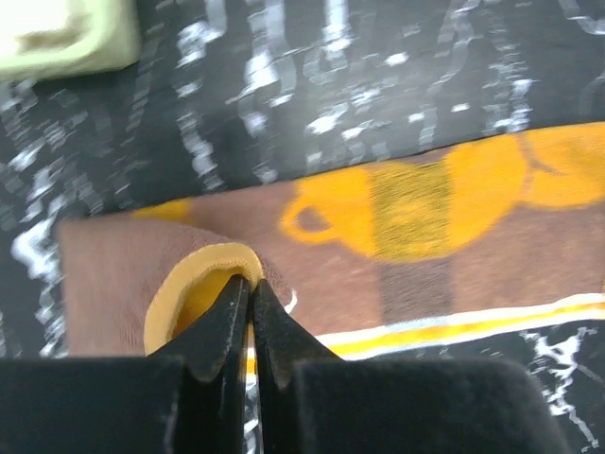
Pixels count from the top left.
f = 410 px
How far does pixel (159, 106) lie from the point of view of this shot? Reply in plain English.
The camera is 23.9 centimetres from pixel (159, 106).
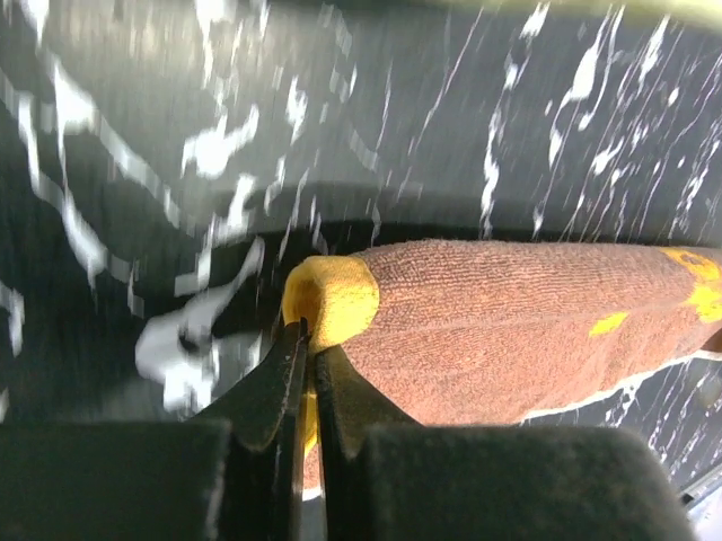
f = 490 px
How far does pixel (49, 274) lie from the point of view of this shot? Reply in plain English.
The camera is 11.0 centimetres from pixel (49, 274).
